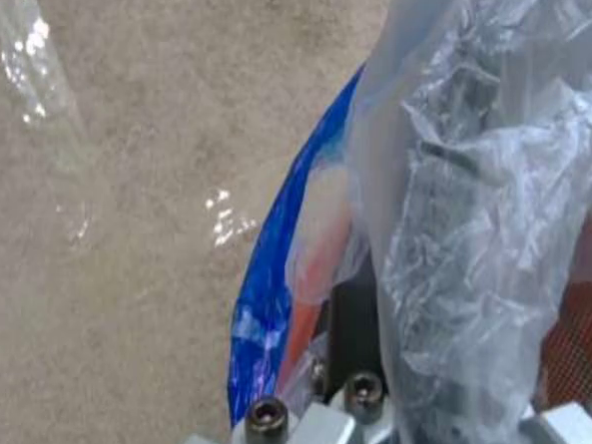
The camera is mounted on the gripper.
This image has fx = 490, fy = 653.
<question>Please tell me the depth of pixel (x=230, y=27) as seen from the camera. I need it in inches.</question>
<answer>Looks like 21.3 in.</answer>
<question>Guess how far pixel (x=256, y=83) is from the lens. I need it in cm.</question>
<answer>It's 52.6 cm away.</answer>
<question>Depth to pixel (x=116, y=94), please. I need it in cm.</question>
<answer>48.4 cm.</answer>
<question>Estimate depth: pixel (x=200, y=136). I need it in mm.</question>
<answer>Somewhere near 490 mm.</answer>
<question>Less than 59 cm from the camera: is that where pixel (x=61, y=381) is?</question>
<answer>yes</answer>
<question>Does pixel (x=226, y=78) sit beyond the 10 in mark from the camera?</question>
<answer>yes</answer>
